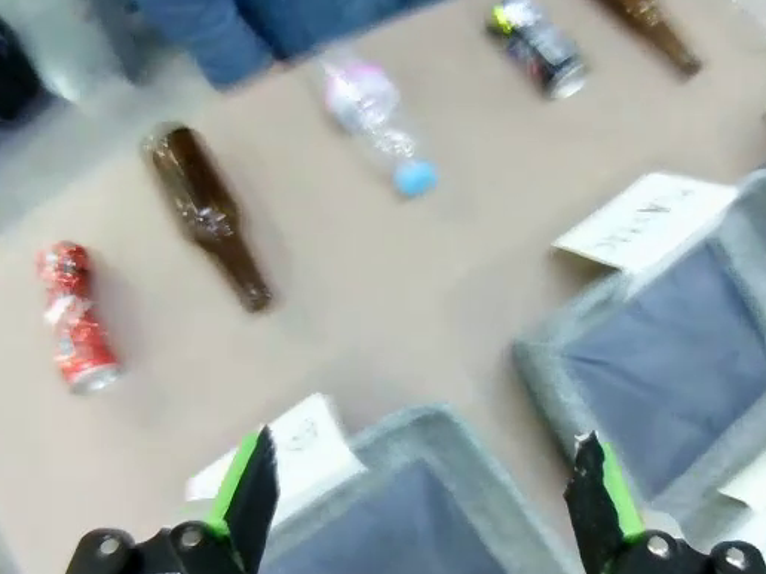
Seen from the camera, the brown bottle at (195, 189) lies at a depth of 428 millimetres.
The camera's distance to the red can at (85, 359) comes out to 398 millimetres.
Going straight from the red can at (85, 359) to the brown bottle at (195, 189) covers 171 millimetres.
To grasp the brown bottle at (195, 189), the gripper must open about 48 millimetres.
